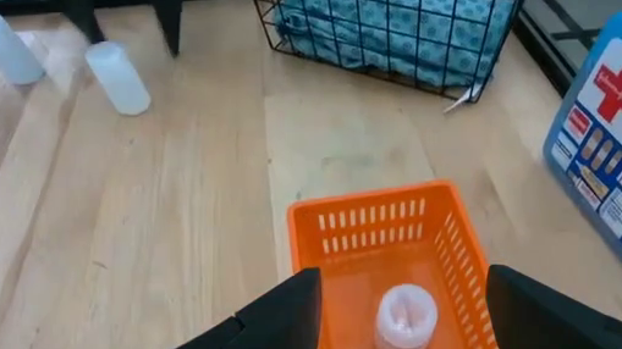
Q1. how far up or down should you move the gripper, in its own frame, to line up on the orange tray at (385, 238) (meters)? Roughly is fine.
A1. down: 0.06 m

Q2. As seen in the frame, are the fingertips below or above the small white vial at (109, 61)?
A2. below

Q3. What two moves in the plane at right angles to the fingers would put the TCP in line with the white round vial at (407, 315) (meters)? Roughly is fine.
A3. right: 0.01 m, down: 0.07 m

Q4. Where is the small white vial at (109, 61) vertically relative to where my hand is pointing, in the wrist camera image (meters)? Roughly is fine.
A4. up: 0.06 m

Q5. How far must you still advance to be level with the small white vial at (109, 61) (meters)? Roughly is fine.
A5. 0.28 m

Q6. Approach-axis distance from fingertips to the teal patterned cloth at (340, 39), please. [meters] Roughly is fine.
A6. 0.34 m

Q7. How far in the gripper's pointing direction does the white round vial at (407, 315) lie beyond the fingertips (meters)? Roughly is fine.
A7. 0.09 m

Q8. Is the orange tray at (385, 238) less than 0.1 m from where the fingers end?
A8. nope

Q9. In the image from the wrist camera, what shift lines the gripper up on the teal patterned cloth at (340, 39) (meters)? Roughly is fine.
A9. left: 0.04 m, up: 0.08 m

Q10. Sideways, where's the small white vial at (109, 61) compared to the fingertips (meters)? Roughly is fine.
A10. left: 0.24 m

